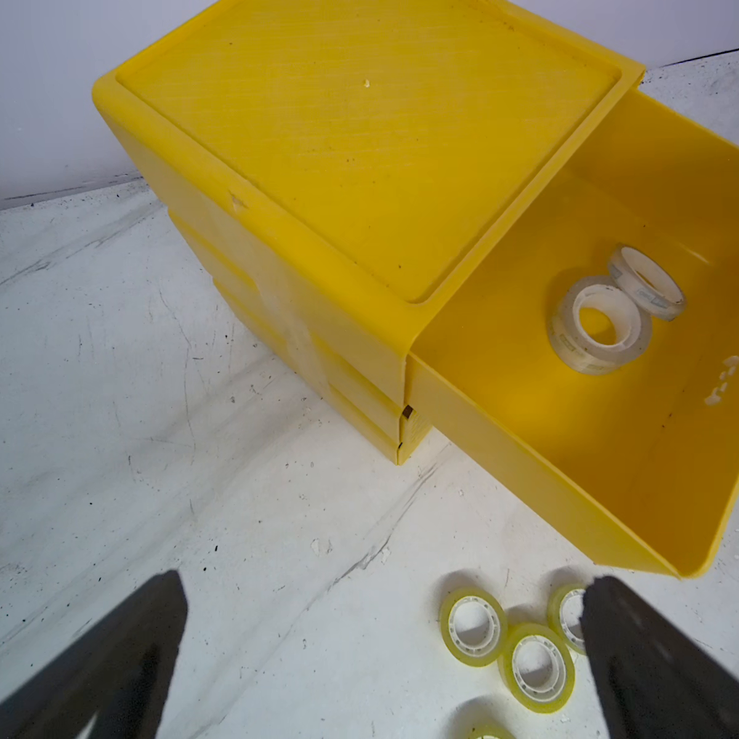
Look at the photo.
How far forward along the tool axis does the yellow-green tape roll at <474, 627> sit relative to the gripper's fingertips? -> 0.129 metres
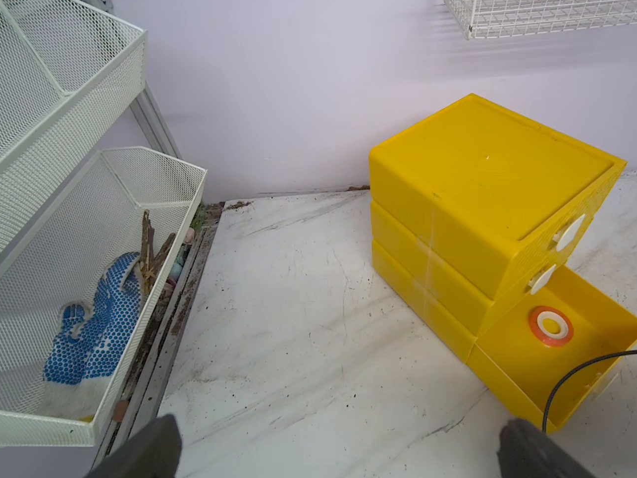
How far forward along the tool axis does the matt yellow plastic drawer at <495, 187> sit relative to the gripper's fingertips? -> 0.271 metres
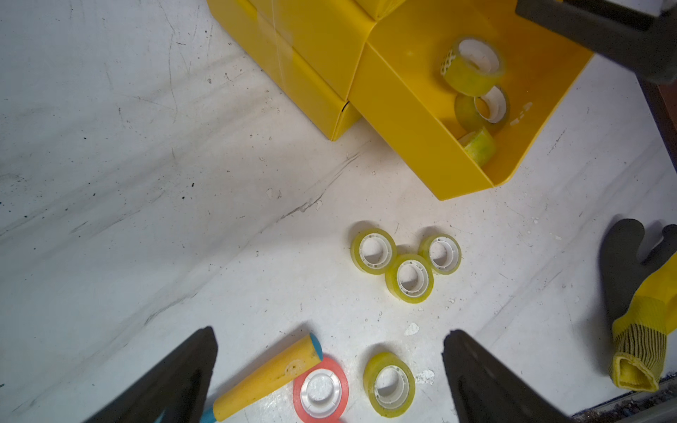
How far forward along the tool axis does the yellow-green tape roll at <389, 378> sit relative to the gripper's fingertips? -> 0.084 metres
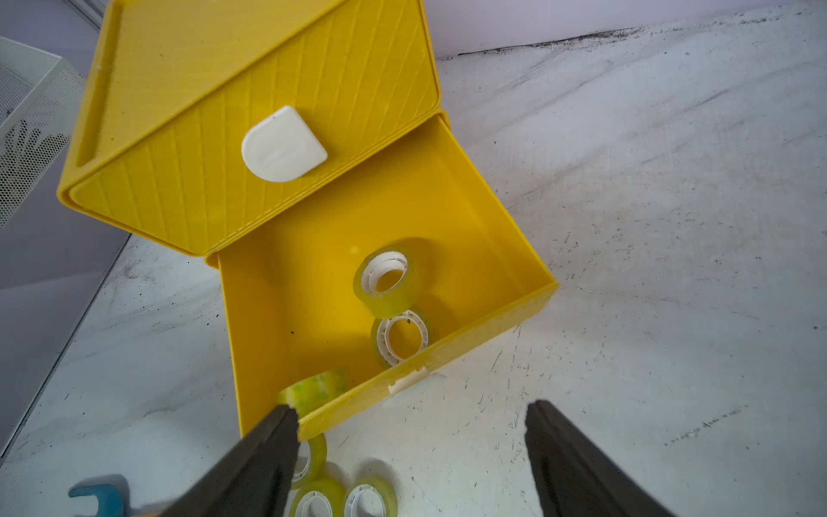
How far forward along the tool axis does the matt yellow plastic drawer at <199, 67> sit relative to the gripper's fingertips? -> 0.105 metres
